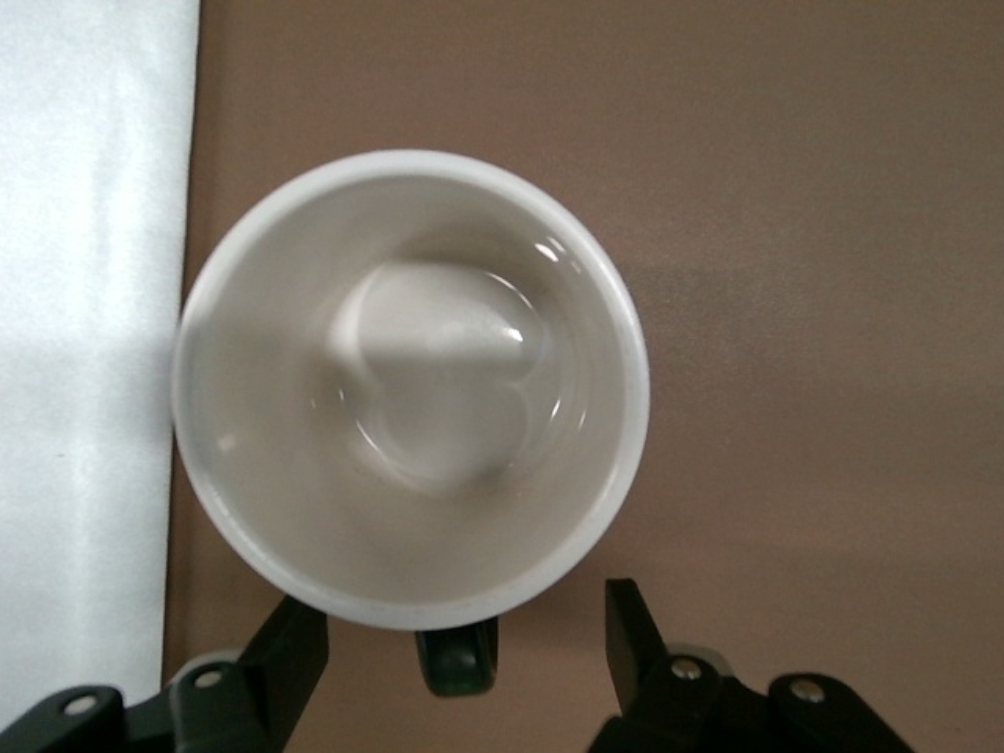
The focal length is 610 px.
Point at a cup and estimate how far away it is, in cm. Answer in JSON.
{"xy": [410, 383], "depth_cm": 20.2}
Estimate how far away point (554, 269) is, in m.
0.158
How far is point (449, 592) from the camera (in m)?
0.129
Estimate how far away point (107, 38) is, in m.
0.198
